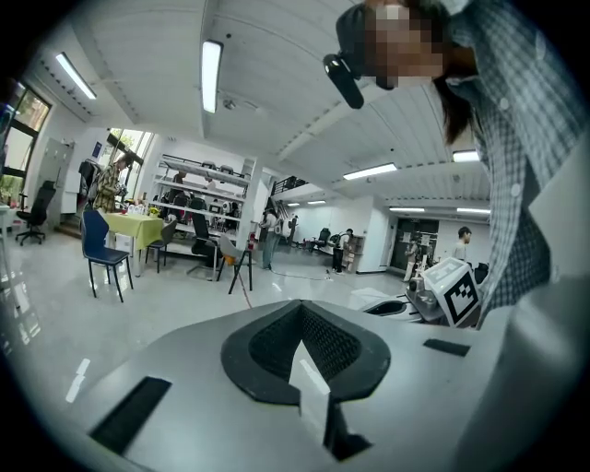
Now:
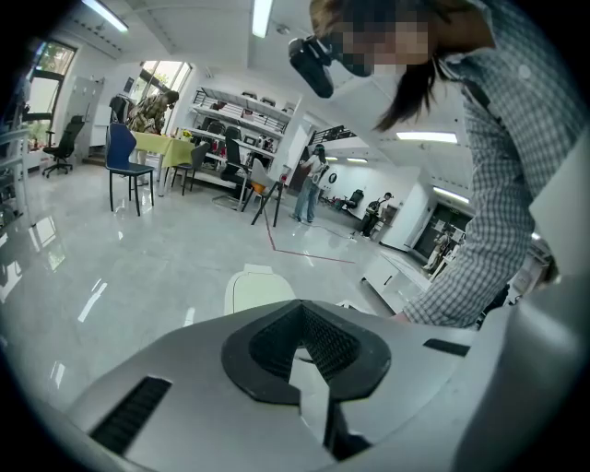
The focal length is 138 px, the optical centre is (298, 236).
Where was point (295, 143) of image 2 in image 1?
[258, 200]
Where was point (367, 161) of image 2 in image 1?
[325, 201]
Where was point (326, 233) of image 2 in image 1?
[302, 281]
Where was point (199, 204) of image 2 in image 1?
[175, 280]
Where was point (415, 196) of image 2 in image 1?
[375, 221]
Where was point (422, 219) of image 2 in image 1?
[389, 238]
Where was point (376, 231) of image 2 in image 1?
[350, 263]
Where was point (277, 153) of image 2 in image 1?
[241, 217]
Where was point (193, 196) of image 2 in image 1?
[168, 272]
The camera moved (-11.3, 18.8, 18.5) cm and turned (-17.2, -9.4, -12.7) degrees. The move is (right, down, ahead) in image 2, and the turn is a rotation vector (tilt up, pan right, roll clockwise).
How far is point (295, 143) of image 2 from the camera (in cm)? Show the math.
Match in image 1: (258, 200)
Lens distortion: too large to triangulate
Estimated depth ≈ 443.8 cm
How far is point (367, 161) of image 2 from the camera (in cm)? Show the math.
Match in image 1: (325, 201)
Lens distortion: too large to triangulate
Estimated depth ≈ 481.3 cm
